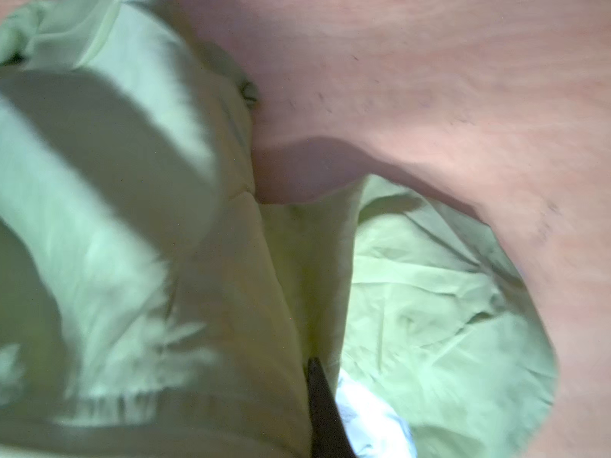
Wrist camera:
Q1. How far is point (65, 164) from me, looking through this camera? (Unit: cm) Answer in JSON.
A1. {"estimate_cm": 14.5}

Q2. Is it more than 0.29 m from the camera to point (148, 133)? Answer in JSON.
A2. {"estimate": false}

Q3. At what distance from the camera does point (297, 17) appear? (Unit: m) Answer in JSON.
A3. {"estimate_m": 0.249}

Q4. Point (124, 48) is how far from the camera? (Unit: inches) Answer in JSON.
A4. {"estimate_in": 6.6}

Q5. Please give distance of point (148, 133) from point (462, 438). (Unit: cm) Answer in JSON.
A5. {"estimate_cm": 30.1}

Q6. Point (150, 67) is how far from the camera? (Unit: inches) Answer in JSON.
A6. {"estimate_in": 6.4}

